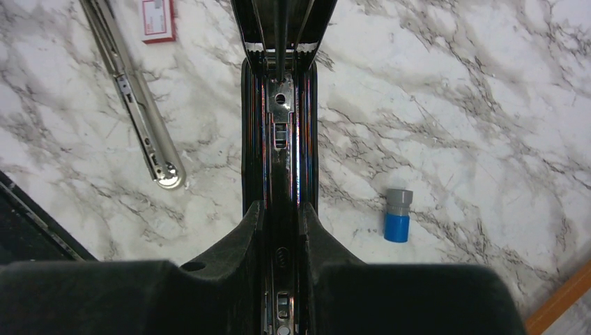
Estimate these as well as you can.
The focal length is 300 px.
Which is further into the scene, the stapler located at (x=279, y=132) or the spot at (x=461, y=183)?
I'd go with the spot at (x=461, y=183).
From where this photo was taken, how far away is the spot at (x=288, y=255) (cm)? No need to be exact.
I'd estimate 13 cm.
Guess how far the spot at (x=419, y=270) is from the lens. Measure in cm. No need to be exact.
Approximately 3 cm.
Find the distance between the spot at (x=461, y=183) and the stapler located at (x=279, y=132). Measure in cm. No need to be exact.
Roughly 32 cm in a straight line.
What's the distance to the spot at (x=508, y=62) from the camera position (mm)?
Around 367 mm.
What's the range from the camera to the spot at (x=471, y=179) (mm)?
The spot at (x=471, y=179) sits about 369 mm away.
